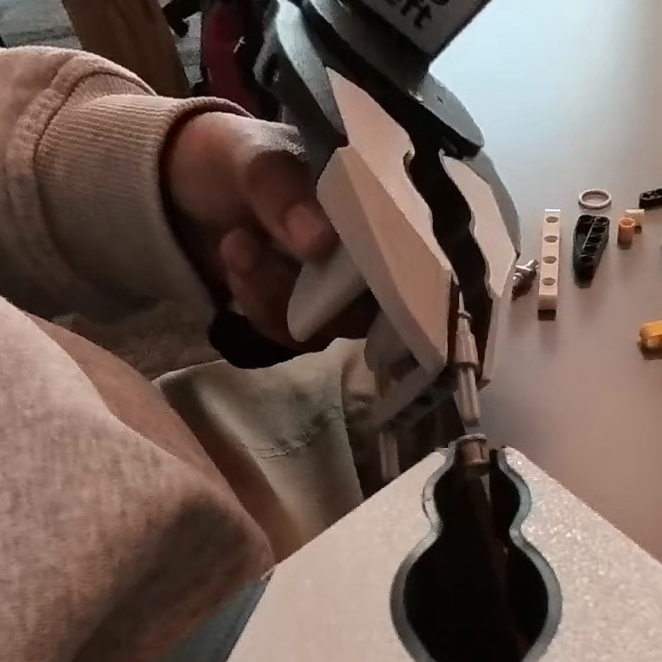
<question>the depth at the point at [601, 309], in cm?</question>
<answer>28.6 centimetres</answer>
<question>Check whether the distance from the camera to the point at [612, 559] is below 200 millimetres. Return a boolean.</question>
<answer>true</answer>
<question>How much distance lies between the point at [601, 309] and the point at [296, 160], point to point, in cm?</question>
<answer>13.9 centimetres</answer>
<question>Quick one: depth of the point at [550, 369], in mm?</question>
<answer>265 millimetres</answer>
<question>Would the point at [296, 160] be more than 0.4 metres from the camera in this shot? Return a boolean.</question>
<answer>false</answer>
